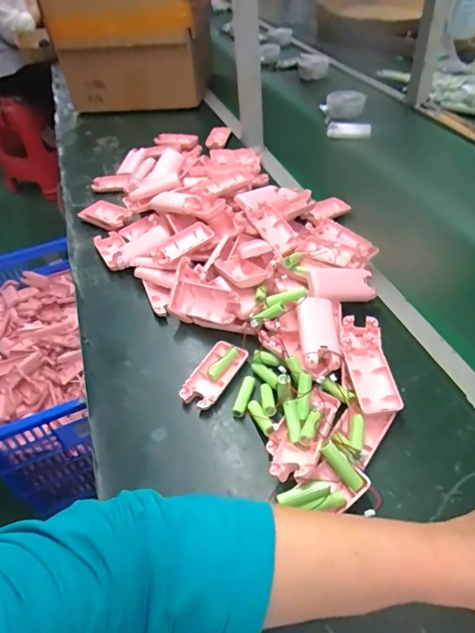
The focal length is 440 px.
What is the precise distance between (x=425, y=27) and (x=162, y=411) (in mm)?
954

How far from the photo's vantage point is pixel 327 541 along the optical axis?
0.293 meters

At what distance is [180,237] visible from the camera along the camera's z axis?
0.672 m

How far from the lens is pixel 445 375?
521mm

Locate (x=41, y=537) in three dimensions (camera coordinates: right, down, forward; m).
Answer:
(-0.121, 0.136, 0.271)

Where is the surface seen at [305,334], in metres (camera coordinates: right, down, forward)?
(0.082, 0.021, 0.530)

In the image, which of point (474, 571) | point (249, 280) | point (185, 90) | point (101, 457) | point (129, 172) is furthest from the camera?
point (185, 90)

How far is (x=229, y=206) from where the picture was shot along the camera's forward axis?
2.206 ft

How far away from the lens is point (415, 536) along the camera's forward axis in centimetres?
28.8

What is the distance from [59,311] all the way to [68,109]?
1.945 ft

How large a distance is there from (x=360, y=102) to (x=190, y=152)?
435 millimetres

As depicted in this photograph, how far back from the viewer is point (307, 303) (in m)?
0.530

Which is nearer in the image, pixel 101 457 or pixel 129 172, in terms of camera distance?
pixel 101 457

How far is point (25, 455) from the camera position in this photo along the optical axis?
39.56 inches

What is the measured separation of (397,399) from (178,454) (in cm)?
24.3

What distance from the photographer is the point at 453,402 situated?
494 mm

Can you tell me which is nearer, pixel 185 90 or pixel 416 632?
pixel 416 632

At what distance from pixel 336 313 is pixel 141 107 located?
0.895 metres

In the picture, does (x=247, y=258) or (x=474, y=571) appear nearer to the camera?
(x=474, y=571)

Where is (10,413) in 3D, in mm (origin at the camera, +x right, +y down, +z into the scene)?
(-550, 236, 1063)

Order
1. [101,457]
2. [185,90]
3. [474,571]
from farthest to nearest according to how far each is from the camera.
[185,90] > [101,457] > [474,571]

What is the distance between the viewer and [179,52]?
3.331 feet

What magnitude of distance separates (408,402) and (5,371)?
3.574ft
